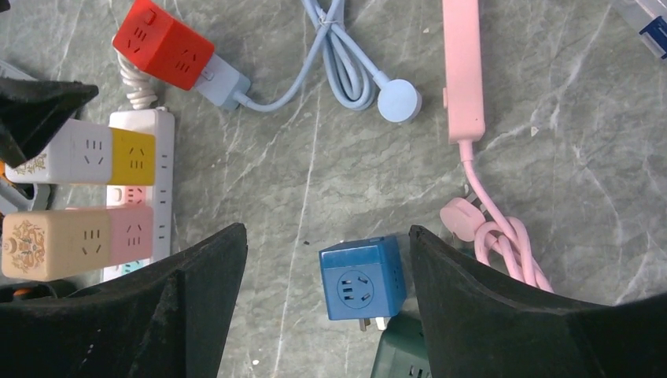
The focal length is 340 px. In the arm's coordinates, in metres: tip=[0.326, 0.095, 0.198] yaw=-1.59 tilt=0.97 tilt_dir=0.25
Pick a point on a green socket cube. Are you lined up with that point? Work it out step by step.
Green socket cube: at (401, 358)
Going straight down, the gripper lands at: (406, 215)
Error right in the image ≈ 0.004 m
Error up in the image ≈ -0.112 m
Image right, in the arm's axes = (cos(yaw), sin(yaw)) = (cos(-1.59), sin(-1.59)) = (-0.019, -1.000)
Image up, in the arm's axes = (-sin(yaw), cos(yaw)) = (1.000, -0.019)
Move = error right × image right + error up × image up = 0.004 × (-0.019, -1.000) + (-0.112) × (1.000, -0.019) = (-0.112, -0.002) m
Goal = tip + move = (0.326, 0.095) + (-0.112, -0.002) = (0.214, 0.093) m
Distance to move = √((-0.112)² + (-0.002)²) = 0.112 m
Lined up (within 0.02 m)? 0.112 ≥ 0.02, so no
